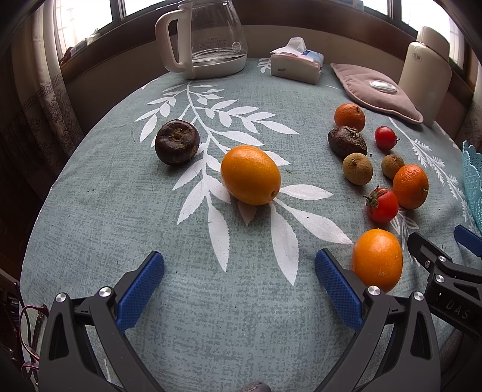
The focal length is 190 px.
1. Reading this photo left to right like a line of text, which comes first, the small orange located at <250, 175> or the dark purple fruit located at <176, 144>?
the dark purple fruit
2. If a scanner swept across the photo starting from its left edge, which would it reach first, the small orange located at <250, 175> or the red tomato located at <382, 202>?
the small orange
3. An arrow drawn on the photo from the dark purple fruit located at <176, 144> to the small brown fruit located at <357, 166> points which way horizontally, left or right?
right
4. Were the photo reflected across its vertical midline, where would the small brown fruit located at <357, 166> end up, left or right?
left
